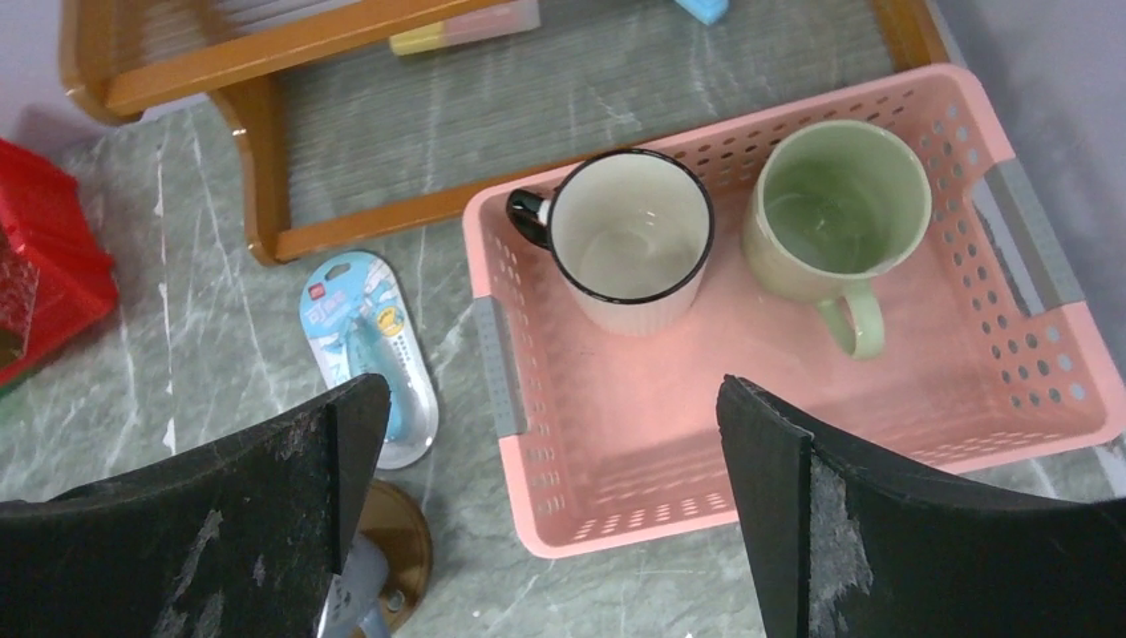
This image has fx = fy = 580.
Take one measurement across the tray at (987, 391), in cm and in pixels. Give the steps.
Actual size ~ 30.0 cm
Edge pixels: (487, 368), (1057, 245)
Apparent size = sqrt((1057 - 487)**2 + (368 - 245)**2) = 583 px
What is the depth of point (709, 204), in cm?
30.3
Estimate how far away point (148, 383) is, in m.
0.446
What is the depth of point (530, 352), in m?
0.376
